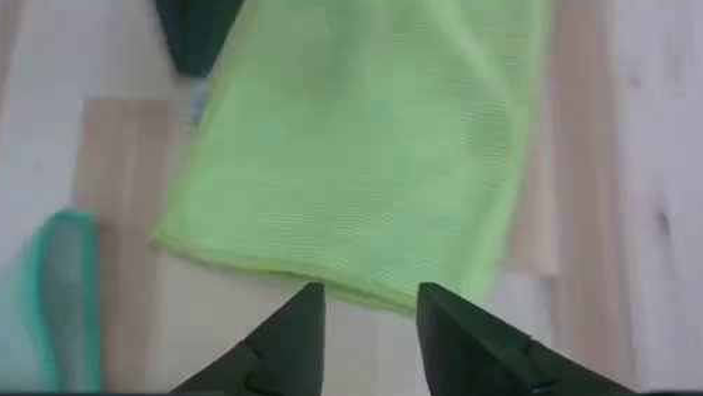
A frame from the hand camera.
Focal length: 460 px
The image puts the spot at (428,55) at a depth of 0.23 metres.
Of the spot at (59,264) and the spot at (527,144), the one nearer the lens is the spot at (59,264).
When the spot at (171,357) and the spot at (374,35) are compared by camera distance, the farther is the spot at (374,35).
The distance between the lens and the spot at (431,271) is 0.21 metres.
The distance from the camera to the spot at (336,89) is 0.22 metres.
